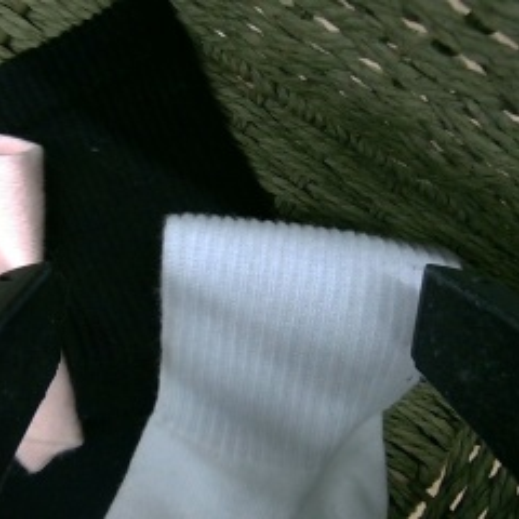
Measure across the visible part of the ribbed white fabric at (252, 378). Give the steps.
True size: about 5.3 cm
Edge pixels: (163, 361), (388, 405)
Apparent size = sqrt((388 - 163)^2 + (405 - 361)^2) = 229 px
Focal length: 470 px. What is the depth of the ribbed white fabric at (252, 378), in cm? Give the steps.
Depth = focal length * true size / apparent size = 470 * 5.3 / 229 = 10.9 cm
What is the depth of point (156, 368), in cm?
13.8
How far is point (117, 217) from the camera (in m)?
0.14
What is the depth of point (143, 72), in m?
0.13
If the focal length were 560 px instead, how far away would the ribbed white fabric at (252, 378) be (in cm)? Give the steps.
Depth = focal length * true size / apparent size = 560 * 5.3 / 229 = 13.0 cm
